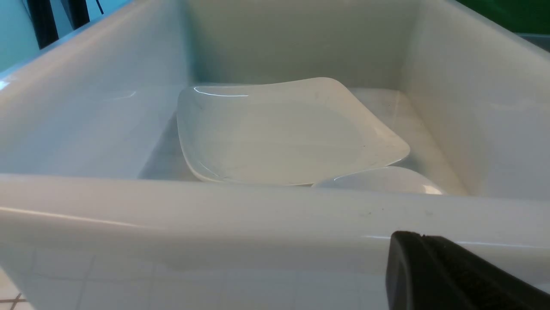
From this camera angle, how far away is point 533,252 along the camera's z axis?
136 mm

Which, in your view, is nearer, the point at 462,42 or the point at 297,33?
the point at 462,42

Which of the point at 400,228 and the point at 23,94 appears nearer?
the point at 400,228

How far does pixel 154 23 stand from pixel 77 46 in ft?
0.542

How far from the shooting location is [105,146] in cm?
33.1

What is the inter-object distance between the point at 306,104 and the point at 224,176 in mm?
204

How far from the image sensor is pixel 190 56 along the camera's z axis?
22.75 inches

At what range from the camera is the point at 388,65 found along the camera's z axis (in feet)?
1.906

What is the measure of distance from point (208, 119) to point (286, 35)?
0.175m

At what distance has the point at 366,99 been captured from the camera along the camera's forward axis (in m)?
0.570

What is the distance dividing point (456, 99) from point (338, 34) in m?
0.202

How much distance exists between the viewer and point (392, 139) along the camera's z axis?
1.551ft

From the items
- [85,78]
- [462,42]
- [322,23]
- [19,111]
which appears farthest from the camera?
[322,23]

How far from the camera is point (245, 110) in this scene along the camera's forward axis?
1.730ft

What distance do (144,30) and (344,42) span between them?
0.925 feet

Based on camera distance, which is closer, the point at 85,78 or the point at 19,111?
the point at 19,111

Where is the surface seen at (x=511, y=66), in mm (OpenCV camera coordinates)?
(207, -83, 344)

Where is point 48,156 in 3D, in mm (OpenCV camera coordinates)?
(-150, -2, 256)

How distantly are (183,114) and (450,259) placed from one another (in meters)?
0.452

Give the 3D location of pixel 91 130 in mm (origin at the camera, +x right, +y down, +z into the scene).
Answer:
(-147, -23, 309)

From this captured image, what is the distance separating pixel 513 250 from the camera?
137 mm

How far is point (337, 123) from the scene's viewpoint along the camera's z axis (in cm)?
50.3

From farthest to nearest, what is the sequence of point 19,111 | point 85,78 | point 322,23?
point 322,23, point 85,78, point 19,111
